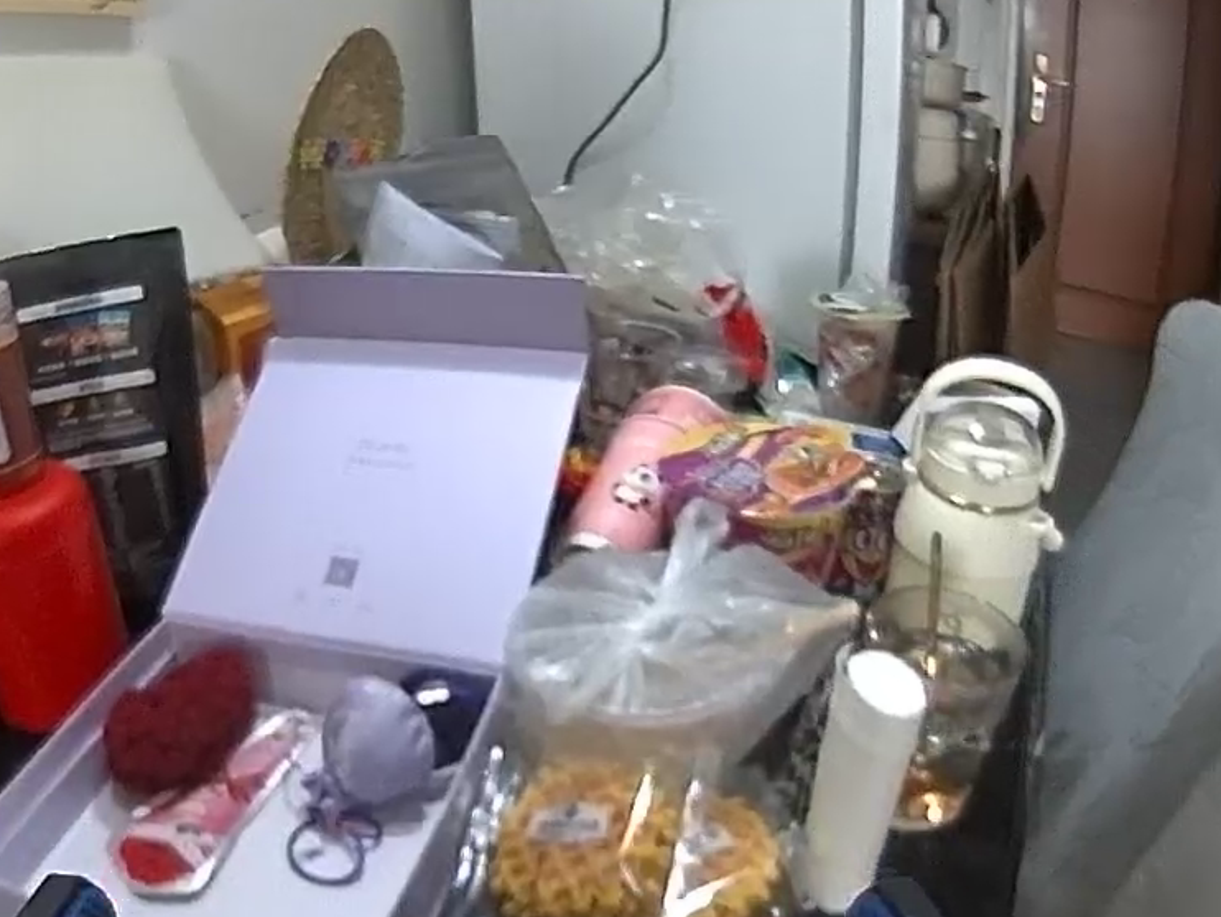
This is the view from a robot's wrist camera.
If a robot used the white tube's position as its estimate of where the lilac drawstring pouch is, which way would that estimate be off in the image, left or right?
Right.

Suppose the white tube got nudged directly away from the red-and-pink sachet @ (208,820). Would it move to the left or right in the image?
Right.

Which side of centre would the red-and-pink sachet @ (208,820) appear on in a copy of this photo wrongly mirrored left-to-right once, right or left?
Right.

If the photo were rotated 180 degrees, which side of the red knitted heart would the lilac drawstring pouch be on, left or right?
Left.

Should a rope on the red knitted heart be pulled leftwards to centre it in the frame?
No.

